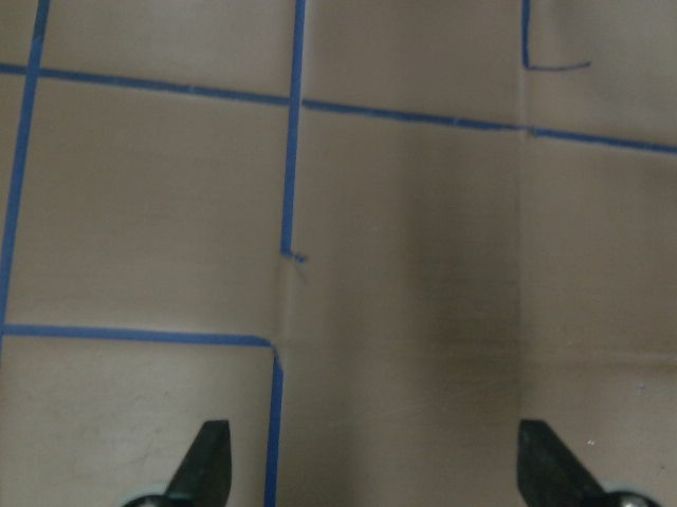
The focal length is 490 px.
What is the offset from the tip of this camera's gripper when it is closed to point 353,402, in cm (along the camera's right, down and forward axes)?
(-0.1, 8.0, 29.6)

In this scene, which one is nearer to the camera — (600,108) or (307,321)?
(307,321)

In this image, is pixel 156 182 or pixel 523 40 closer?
pixel 156 182

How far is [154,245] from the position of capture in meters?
0.445

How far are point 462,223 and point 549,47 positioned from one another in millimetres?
229

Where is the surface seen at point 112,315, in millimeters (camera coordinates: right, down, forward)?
(-201, 53, 432)

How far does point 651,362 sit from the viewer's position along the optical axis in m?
0.511

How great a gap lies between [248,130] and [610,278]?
0.403 meters

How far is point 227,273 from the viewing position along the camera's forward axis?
0.452 m

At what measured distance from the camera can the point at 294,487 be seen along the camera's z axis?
0.439 m

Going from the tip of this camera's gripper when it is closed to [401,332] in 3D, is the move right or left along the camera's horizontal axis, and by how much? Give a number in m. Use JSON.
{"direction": "right", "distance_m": 0.045}

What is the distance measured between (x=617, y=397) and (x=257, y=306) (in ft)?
1.231

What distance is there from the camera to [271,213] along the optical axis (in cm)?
46.5

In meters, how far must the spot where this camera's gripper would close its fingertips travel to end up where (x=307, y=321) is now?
0.301

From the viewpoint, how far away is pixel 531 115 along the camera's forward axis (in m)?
0.524

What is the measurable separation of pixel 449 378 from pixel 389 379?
59 mm

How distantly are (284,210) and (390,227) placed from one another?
0.346 ft

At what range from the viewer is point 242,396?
441 mm

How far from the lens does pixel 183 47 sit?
0.472 meters

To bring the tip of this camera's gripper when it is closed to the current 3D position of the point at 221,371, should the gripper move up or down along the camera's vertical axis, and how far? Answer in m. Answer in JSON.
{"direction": "down", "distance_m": 0.047}

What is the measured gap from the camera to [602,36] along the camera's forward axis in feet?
1.817

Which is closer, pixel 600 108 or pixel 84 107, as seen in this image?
pixel 84 107

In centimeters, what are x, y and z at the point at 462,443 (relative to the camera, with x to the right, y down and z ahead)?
(11.6, 17.9, 46.8)

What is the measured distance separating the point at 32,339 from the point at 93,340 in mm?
50

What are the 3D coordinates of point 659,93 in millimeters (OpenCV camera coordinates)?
(363, -185, 556)
